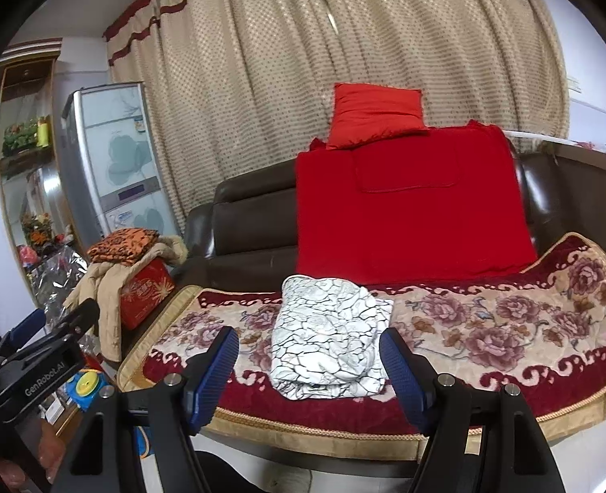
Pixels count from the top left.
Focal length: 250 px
> Is the point at (x=268, y=170) further away from the camera than the point at (x=224, y=158)? Answer yes or no.
no
> Is the point at (x=138, y=368) further away from the camera than the point at (x=333, y=178)? Answer yes or no.
no
> Is the point at (x=384, y=156) further away from the camera than the point at (x=237, y=254)? Answer yes or no.
no
> is the camera less than 600 millimetres away from the point at (x=237, y=130)
Answer yes or no.
no
> How much is the distance from the point at (x=224, y=158) to the point at (x=268, y=170)?
A string stretched from the point at (x=224, y=158) to the point at (x=268, y=170) would measure 337 millimetres.
